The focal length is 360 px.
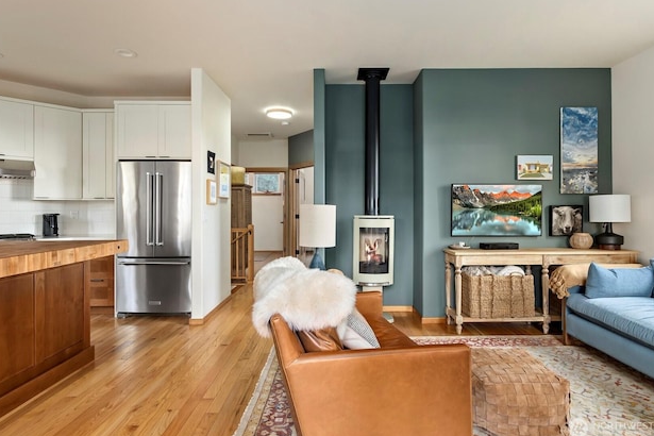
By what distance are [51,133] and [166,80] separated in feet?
4.99

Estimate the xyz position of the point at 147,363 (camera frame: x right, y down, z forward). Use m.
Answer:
(-1.43, 1.15, 2.86)

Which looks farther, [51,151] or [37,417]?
[51,151]

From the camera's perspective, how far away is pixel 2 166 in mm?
4008

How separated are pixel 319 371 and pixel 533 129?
3687mm

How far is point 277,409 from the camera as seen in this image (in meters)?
2.17

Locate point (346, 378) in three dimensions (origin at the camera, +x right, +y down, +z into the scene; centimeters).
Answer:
(8, 64, 144)

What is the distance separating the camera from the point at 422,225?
391cm

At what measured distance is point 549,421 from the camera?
1.77 meters

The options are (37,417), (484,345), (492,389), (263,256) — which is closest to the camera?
(492,389)

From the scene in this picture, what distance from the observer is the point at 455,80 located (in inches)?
153

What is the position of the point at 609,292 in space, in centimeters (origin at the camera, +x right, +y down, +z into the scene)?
(227, 60, 291)

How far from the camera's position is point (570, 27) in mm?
3010

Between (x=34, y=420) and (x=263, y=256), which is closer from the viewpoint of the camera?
(x=34, y=420)

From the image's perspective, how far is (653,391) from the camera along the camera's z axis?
2.36 meters

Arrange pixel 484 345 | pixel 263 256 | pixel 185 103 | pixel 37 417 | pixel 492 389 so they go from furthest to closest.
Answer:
pixel 263 256, pixel 185 103, pixel 484 345, pixel 37 417, pixel 492 389

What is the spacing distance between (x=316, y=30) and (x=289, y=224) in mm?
4873

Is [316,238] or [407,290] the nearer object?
[316,238]

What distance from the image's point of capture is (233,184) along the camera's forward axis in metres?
6.33

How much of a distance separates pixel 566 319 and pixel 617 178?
172 cm

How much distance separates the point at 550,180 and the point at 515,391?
2.88 meters

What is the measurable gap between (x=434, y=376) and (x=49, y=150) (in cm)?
488

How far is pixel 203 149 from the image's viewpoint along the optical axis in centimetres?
397
